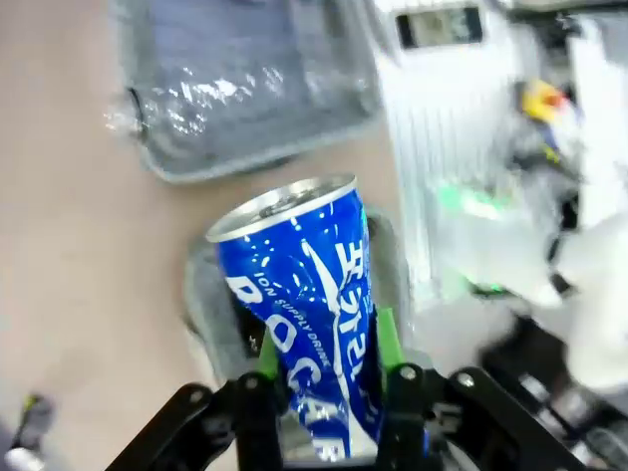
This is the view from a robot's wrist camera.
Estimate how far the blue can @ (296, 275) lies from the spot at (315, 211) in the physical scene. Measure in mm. about 18 millimetres
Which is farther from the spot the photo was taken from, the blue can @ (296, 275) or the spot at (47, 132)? the spot at (47, 132)
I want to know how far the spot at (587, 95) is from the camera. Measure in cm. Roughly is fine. about 58 centimetres
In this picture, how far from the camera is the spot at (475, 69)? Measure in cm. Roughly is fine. about 60 centimetres
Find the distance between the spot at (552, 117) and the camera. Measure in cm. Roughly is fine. about 61 centimetres
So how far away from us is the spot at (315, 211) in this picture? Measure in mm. about 98 millimetres
